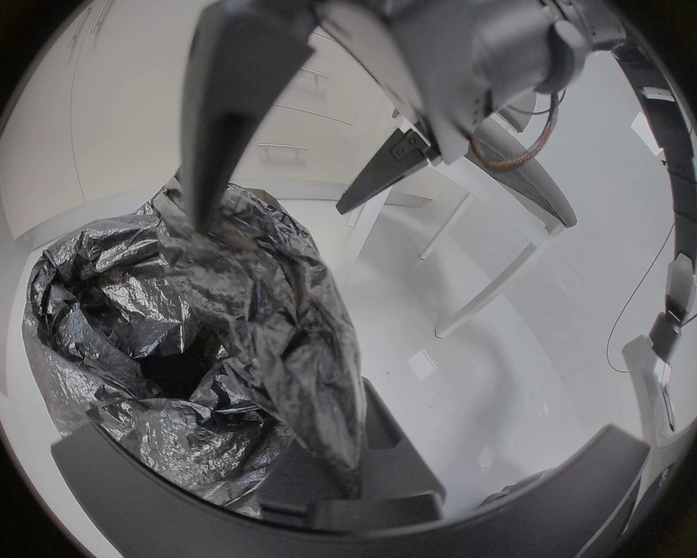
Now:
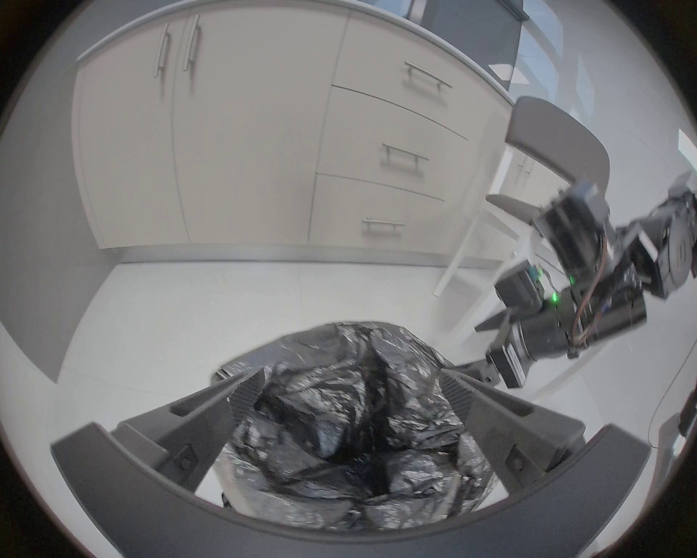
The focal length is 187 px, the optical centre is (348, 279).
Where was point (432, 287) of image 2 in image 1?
[346, 219]
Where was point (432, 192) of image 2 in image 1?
[337, 114]
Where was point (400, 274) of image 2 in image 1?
[312, 207]
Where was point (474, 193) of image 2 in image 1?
[386, 119]
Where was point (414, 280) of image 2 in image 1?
[327, 212]
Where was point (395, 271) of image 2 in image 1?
[306, 205]
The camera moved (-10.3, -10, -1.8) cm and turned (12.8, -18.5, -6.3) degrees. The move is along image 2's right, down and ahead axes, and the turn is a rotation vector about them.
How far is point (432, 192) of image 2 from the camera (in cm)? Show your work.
Same point in image 1: (337, 114)
Lens distortion: too large to triangulate
Depth ≈ 57.1 cm
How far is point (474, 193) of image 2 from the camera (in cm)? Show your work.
Same point in image 1: (386, 119)
Lens distortion: too large to triangulate
Depth ≈ 60.2 cm
